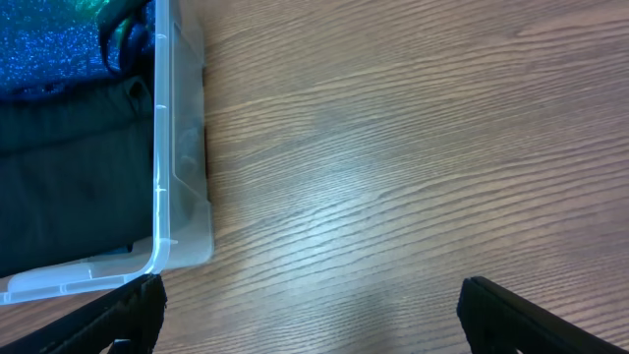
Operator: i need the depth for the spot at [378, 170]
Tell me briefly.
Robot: Approximately 0.384 meters.
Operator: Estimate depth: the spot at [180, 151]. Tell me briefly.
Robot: Looks like 0.330 meters.
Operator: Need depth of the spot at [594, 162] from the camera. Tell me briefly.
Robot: About 0.350 meters.
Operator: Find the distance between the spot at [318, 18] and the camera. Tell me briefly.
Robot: 0.459 meters.
